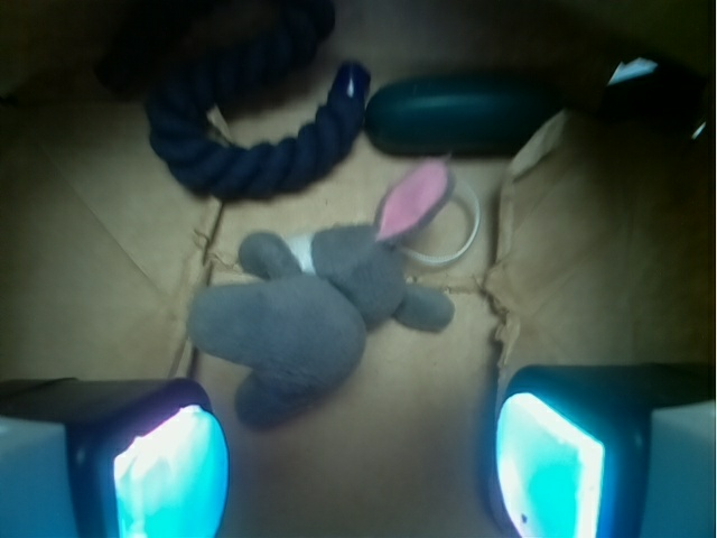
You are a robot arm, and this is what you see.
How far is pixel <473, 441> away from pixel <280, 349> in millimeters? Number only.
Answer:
83
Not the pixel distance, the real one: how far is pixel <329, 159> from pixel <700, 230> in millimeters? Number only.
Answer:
130
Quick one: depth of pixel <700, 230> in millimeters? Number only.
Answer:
114
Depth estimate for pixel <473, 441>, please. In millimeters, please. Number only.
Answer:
125
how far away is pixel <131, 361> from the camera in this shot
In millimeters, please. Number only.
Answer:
122
